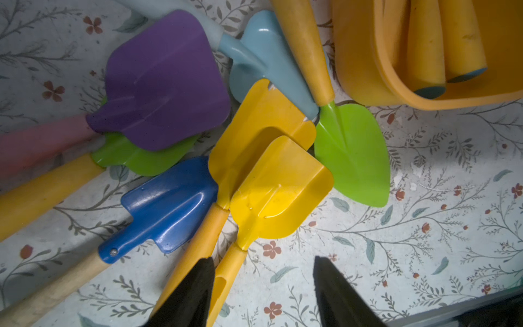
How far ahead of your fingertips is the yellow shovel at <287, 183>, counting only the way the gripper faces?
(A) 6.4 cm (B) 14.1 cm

(A) 6.4 cm

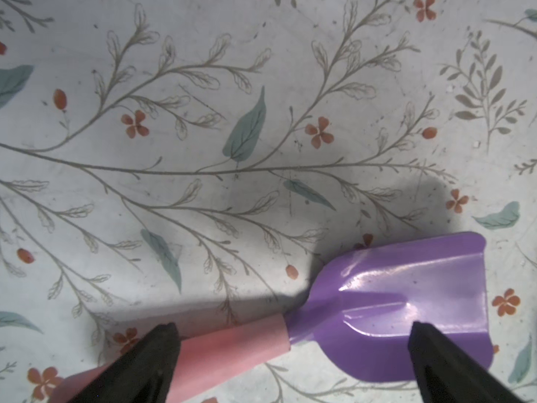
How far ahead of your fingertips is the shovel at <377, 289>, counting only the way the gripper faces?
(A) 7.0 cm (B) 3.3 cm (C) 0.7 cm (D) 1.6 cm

(B) 3.3 cm

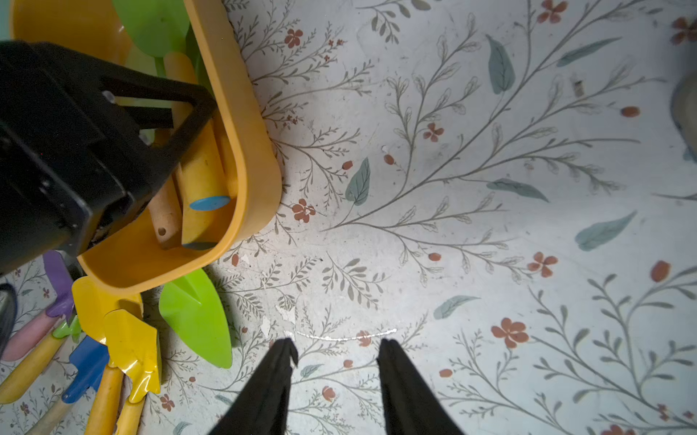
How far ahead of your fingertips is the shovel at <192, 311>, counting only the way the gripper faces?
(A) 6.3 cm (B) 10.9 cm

(B) 10.9 cm

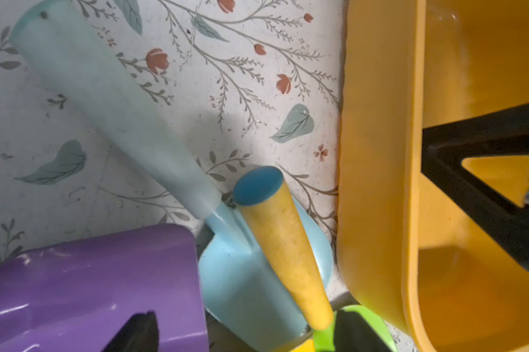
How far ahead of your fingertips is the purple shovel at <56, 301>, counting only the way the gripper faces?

1.8 cm

